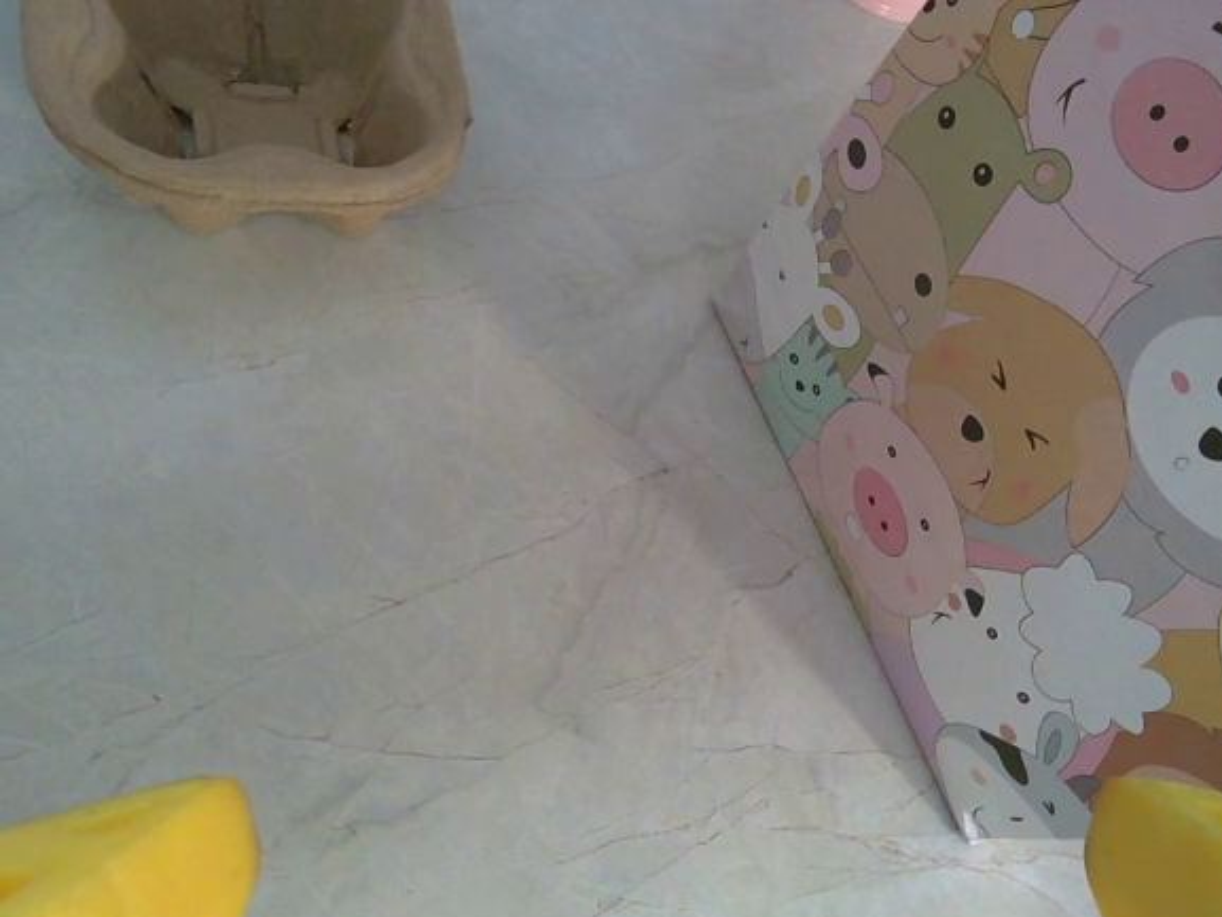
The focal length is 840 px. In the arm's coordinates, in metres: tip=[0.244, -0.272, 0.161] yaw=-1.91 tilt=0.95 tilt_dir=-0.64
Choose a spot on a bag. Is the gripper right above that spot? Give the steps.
Bag: pixel (1059, 424)
Spot straight below the gripper: (450, 866)
Error right in the picture ≈ 0.113 m
Error up in the picture ≈ 0.094 m
Picture right, in the arm's axes = (cos(yaw), sin(yaw)) = (cos(-1.91), sin(-1.91)) = (-0.333, -0.943)
Picture up, in the arm's axes = (-sin(yaw), cos(yaw)) = (0.943, -0.333)
Move = error right · picture right + error up · picture up = 0.113 · (-0.333, -0.943) + 0.094 · (0.943, -0.333) = (0.051, -0.138) m
Goal = tip + move = (0.244, -0.272) + (0.051, -0.138) = (0.295, -0.410) m
Length of the move = √(0.051² + (-0.138)²) = 0.147 m
Lined up (within 0.02 m)? 0.147 ≥ 0.02, so no
